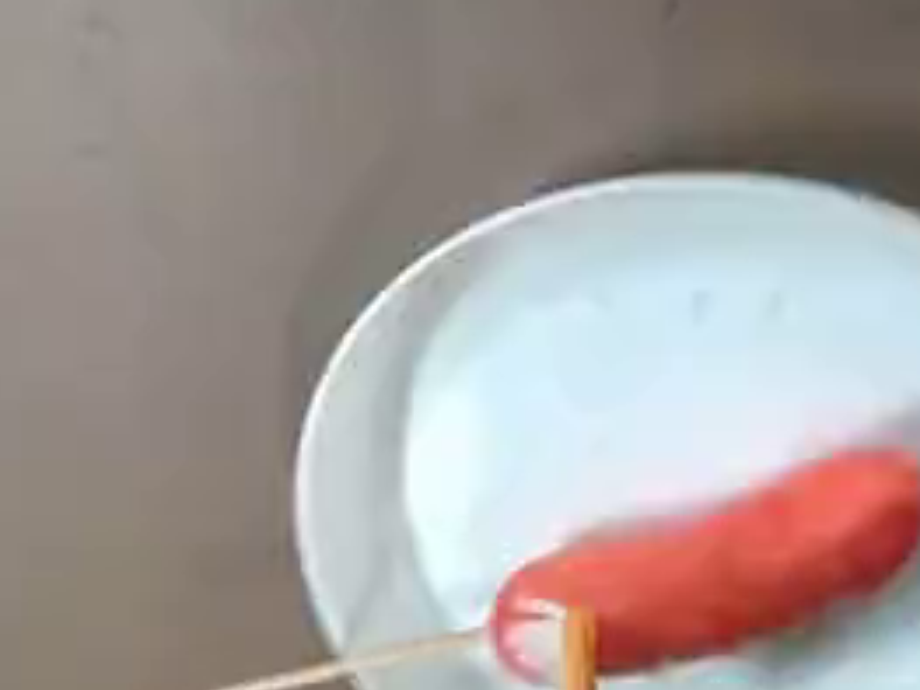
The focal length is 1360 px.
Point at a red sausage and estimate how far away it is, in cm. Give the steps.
Location: (729, 551)
Edges: (695, 508), (741, 647)
Size in the image = sqrt((741 - 695)^2 + (647 - 508)^2) = 146 px
True size: about 3.0 cm
Depth = focal length * true size / size in the image = 1360 * 3.0 / 146 = 27.9 cm
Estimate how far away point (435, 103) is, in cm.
25.4
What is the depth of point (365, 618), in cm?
30.4
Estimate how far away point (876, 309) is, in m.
0.247
